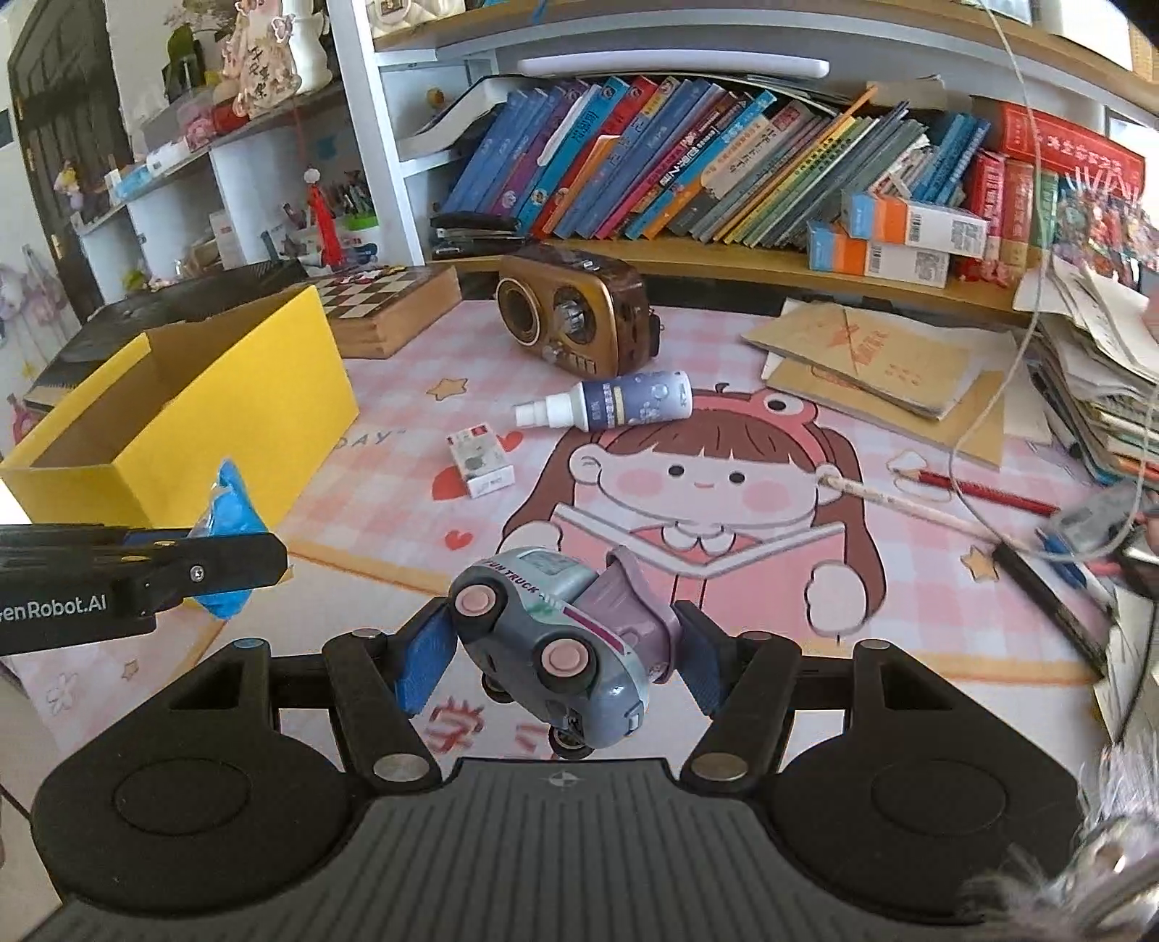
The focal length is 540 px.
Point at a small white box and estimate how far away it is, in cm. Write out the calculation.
Pixel: (482, 457)
Edge pixels: (458, 469), (504, 450)
Span in the image = √((504 - 458)² + (469 - 450)²) = 50 px
Real span ≈ 3.1 cm
Depth = focal length × real span / span in the image = 540 × 3.1 / 50 = 33.5 cm
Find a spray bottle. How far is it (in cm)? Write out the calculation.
Pixel: (616, 403)
Edge pixels: (509, 416), (692, 392)
Span in the image = √((692 - 509)² + (416 - 392)²) = 185 px
Real span ≈ 12.2 cm
Depth = focal length × real span / span in the image = 540 × 12.2 / 185 = 35.6 cm
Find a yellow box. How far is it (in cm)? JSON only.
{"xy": [218, 406], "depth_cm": 27.6}
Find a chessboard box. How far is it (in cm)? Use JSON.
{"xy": [385, 305], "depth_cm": 50.1}
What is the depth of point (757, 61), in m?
0.375
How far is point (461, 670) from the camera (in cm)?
23.9
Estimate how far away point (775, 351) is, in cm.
40.9
